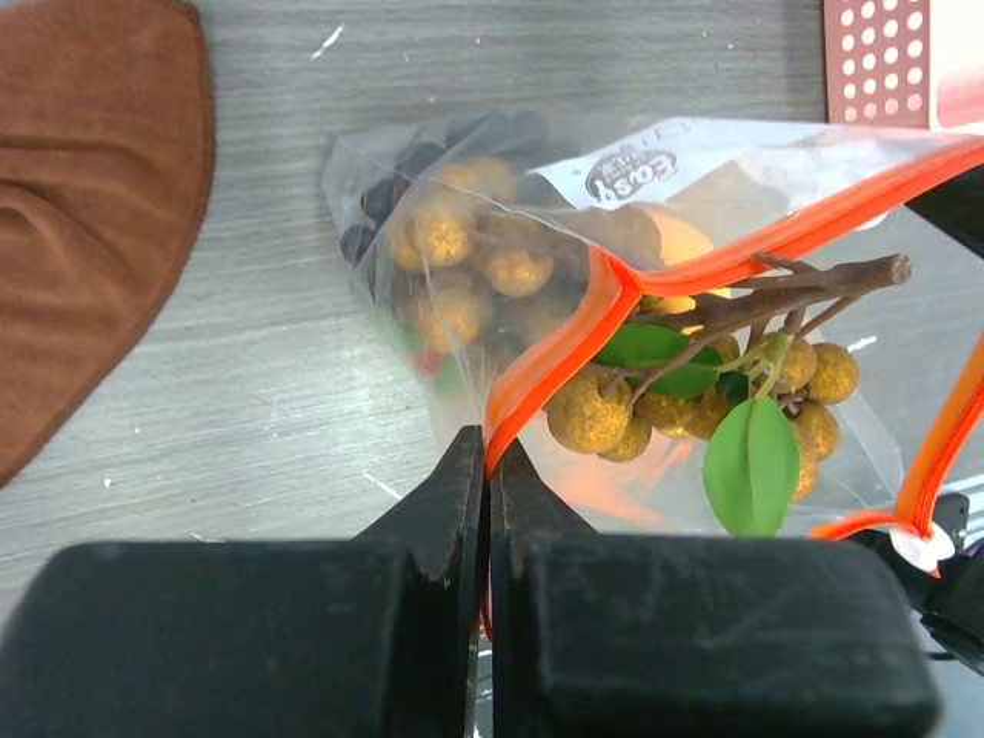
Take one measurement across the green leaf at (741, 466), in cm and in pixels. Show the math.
True size ≈ 2.4 cm
Edges: (703, 466), (798, 466)
Size in the image = 798 − 703 = 95 px
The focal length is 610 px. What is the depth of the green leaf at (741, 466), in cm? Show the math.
Distance from the camera = focal length × true size ÷ size in the image = 610 × 2.4 ÷ 95 = 15.4 cm
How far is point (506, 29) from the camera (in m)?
0.34
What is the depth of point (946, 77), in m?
0.35
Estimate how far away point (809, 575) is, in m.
0.03
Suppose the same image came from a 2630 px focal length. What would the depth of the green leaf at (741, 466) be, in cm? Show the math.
Distance from the camera = focal length × true size ÷ size in the image = 2630 × 2.4 ÷ 95 = 66.4 cm
